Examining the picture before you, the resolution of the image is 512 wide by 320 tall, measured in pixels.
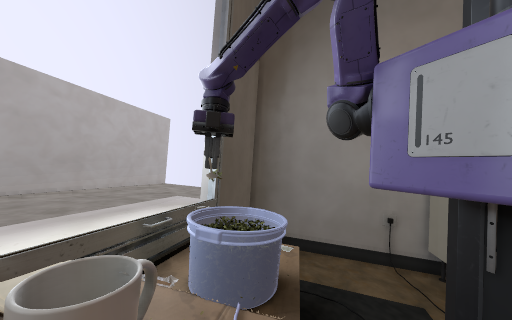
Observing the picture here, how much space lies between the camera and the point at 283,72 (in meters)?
1.703

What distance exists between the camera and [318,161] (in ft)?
5.190

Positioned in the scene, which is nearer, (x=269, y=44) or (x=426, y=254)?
(x=269, y=44)

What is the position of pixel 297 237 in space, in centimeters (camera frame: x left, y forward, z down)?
(-33.1, 159.5, 61.9)

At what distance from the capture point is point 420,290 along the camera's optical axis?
1127 mm

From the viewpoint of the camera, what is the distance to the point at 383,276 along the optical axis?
49.47 inches

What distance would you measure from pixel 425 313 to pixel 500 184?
1091 mm

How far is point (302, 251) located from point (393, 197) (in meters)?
0.775

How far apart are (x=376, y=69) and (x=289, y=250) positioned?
0.773 meters

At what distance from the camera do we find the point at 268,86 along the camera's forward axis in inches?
68.26

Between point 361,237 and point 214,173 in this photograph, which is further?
point 361,237

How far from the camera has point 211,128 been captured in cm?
46.2

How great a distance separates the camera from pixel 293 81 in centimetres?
167.4

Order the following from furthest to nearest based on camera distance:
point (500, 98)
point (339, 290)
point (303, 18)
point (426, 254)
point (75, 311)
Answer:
point (303, 18)
point (426, 254)
point (339, 290)
point (500, 98)
point (75, 311)

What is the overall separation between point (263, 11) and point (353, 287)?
4.404ft

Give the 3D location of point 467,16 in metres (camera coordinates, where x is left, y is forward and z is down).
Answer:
(-0.452, 0.427, -0.307)

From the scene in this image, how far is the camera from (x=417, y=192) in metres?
0.315

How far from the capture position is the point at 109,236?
0.538 meters

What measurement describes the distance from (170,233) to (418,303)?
125.5 centimetres

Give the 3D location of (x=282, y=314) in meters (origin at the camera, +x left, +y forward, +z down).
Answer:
(-0.066, 0.496, 0.384)

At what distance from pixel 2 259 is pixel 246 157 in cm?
129.6

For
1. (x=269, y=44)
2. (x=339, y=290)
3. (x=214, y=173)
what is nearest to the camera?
(x=269, y=44)
